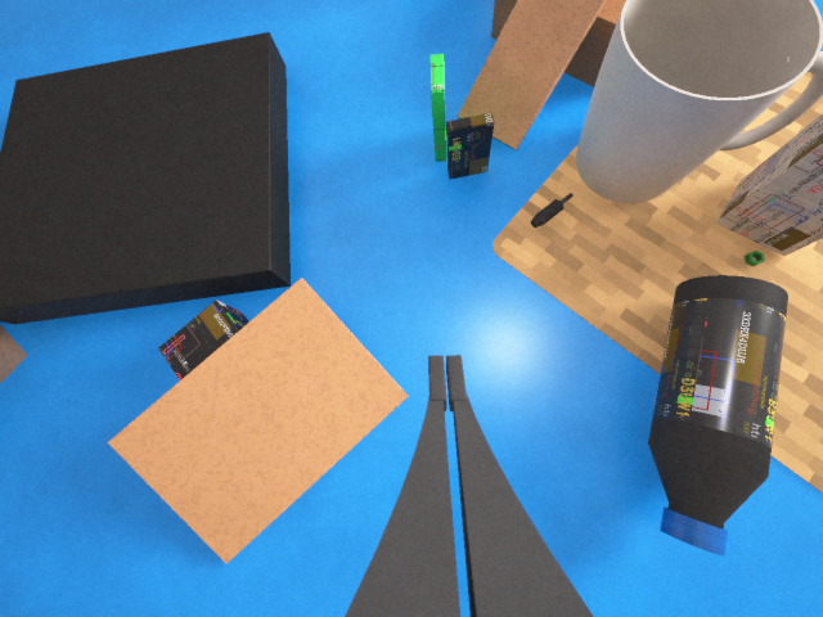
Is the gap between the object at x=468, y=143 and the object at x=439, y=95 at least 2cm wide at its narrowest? no
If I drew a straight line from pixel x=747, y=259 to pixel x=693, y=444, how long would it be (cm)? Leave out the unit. 16
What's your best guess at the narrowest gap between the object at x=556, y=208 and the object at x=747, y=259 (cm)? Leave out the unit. 13
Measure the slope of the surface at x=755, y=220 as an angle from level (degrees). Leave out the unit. 90
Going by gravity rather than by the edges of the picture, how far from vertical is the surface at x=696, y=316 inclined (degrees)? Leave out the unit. 33
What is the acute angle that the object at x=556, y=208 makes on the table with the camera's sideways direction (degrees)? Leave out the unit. 38
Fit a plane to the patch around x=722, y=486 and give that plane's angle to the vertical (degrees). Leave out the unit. 63
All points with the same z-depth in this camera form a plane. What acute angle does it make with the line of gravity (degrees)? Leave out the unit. 74
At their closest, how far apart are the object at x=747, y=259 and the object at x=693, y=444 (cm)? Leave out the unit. 4
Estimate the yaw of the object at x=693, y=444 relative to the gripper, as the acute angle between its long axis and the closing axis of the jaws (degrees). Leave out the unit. 71
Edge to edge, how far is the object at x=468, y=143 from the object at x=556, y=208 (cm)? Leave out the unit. 6
